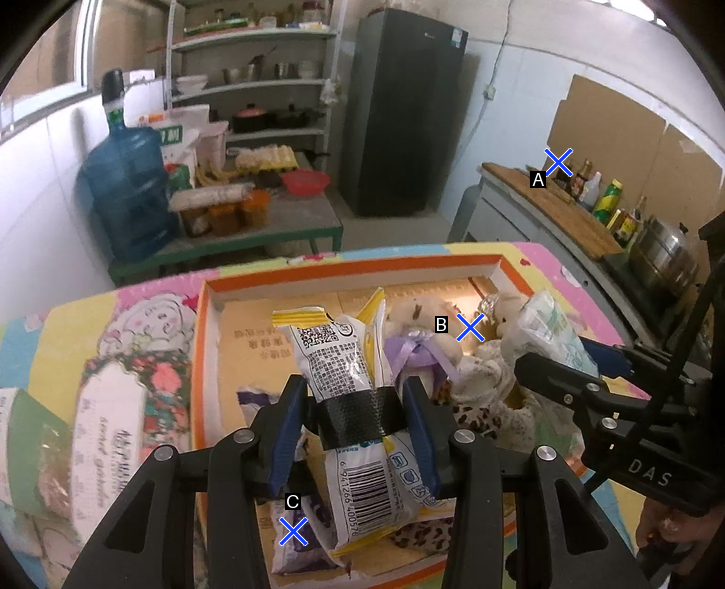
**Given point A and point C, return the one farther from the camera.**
point A

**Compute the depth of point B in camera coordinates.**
~240 mm

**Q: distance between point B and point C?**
~212 mm

